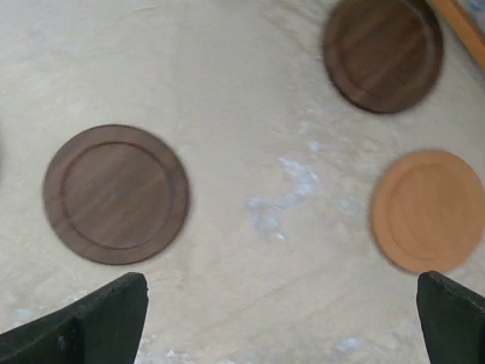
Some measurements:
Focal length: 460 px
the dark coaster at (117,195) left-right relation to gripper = left
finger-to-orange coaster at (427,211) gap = 213 millimetres
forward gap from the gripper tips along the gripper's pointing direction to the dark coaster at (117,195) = 120 millimetres
